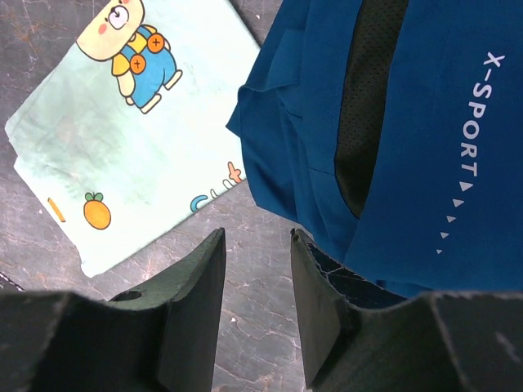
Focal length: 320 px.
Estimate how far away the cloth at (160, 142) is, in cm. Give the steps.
Real size ~ 19.1 cm
Endpoints: (85, 29), (202, 205)
Size in pixels = sqrt((202 - 85)**2 + (205 - 29)**2) = 211 px
Depth = focal length * real size / size in pixels = 320 * 19.1 / 211 = 29.0 cm
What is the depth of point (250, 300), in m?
0.313
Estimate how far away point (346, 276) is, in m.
0.090
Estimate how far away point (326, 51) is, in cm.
16.4
